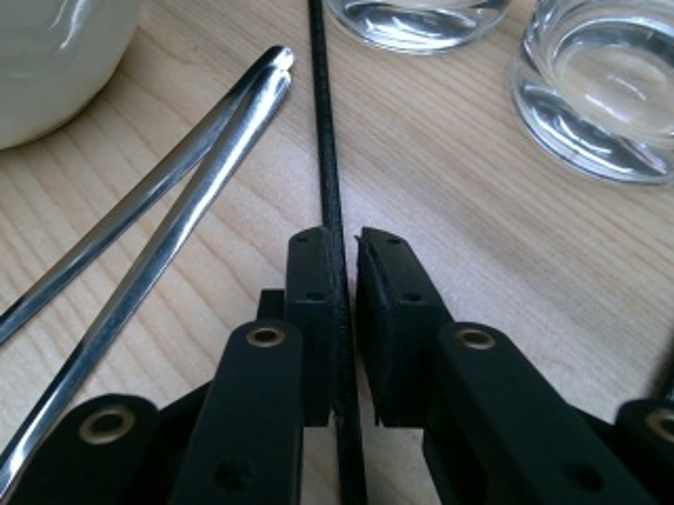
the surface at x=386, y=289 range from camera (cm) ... 7.9
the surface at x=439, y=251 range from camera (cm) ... 11.8
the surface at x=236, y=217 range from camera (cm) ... 12.0
